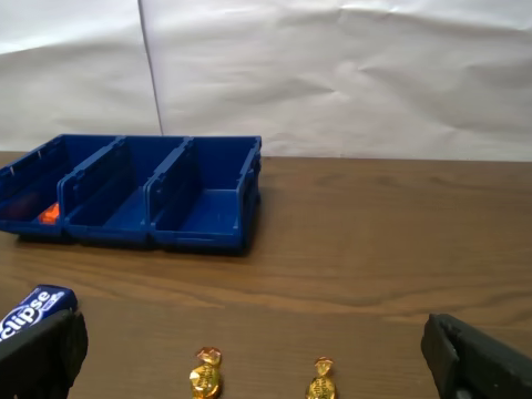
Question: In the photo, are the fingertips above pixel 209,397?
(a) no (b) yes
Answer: b

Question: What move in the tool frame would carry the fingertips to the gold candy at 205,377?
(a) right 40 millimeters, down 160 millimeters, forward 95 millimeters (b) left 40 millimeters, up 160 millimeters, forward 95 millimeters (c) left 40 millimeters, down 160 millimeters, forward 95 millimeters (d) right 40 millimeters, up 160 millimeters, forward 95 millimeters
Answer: c

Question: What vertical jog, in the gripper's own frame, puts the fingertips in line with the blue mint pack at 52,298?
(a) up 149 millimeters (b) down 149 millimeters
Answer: b

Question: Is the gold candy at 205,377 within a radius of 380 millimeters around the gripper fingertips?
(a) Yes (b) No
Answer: a

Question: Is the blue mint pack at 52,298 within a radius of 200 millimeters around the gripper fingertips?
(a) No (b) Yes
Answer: a

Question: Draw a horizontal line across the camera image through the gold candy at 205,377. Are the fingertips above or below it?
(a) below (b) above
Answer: b

